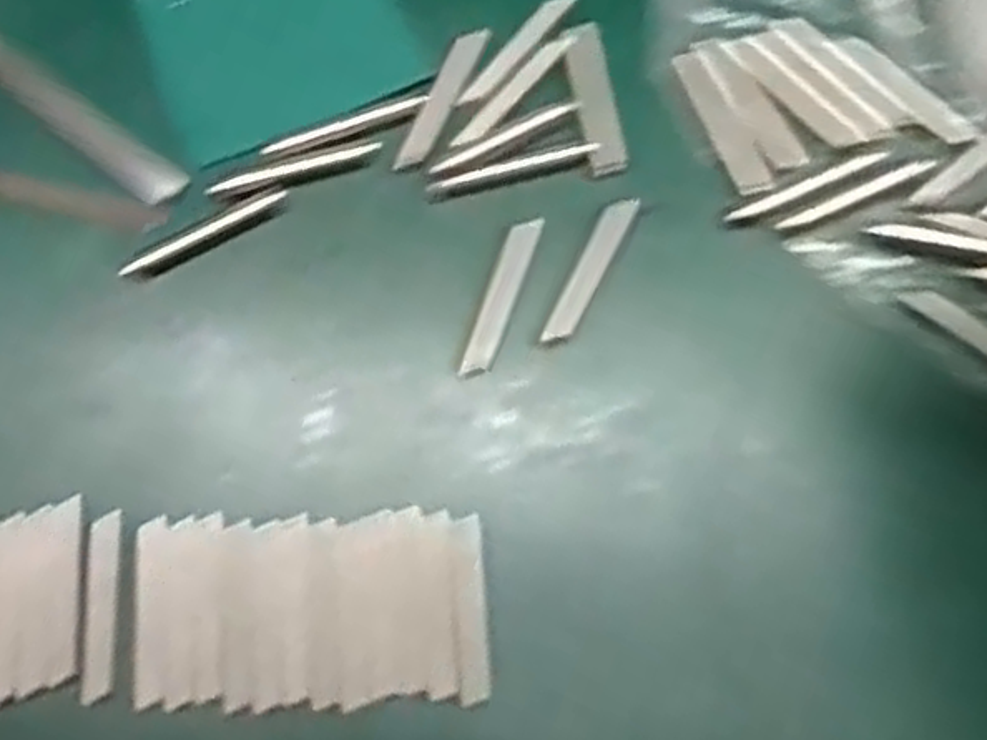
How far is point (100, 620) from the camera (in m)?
0.314
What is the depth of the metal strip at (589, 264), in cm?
34.0
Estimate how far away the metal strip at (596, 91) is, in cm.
35.4
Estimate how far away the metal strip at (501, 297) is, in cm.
33.9
